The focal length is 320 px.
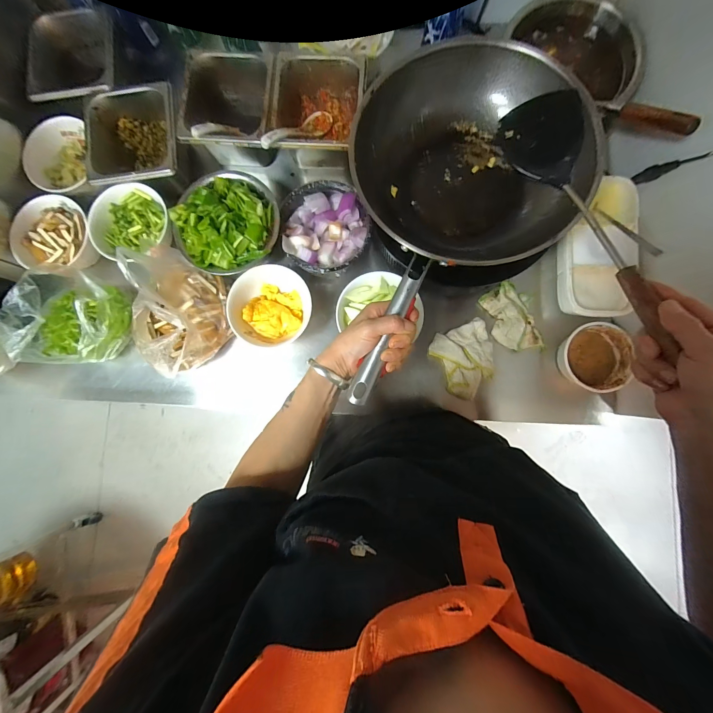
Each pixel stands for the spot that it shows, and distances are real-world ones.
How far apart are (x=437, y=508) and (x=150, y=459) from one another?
62.48 inches

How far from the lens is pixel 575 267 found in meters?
0.547

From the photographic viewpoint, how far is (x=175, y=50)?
0.656 m

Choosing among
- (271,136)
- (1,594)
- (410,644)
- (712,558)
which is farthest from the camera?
(1,594)

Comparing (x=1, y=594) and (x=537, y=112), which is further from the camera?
(x=1, y=594)

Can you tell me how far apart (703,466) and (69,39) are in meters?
1.099

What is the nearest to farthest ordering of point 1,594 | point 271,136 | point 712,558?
point 712,558, point 271,136, point 1,594

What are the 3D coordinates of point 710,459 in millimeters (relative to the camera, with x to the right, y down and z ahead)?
(298, 87, 267)

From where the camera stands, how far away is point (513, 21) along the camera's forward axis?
0.542 meters

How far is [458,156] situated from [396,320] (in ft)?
1.127

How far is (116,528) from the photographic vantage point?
4.673ft

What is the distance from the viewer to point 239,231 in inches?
21.03

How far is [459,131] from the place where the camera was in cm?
52.0

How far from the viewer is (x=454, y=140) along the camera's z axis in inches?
20.44

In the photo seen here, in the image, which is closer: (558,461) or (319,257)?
(319,257)

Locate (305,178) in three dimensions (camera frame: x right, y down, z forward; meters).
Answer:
(-0.106, -0.373, 0.663)

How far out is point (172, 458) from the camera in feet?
4.707

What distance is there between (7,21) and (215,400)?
1.157 meters

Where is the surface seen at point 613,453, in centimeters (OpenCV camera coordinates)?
(99.3, 37.7, 122.5)

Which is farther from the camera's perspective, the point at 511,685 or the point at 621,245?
the point at 621,245

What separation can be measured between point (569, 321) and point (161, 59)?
0.981 m

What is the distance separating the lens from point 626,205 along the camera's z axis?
53.5cm

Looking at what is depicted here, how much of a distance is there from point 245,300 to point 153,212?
0.773 feet
